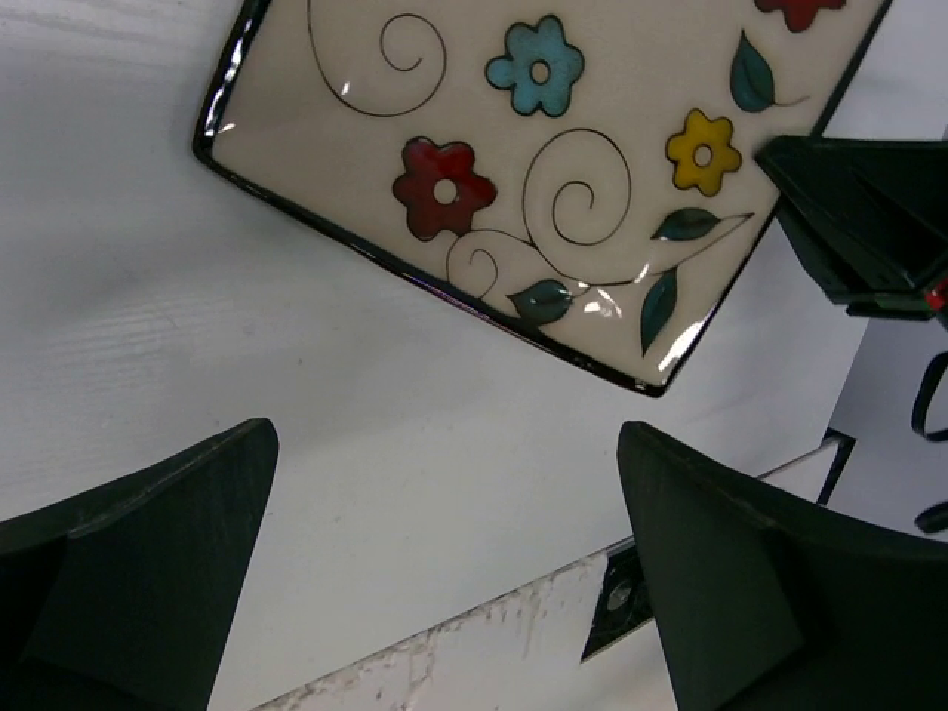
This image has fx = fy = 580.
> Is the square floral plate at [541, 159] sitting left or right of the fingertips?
Right
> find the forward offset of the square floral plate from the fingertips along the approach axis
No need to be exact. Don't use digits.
Eleven centimetres
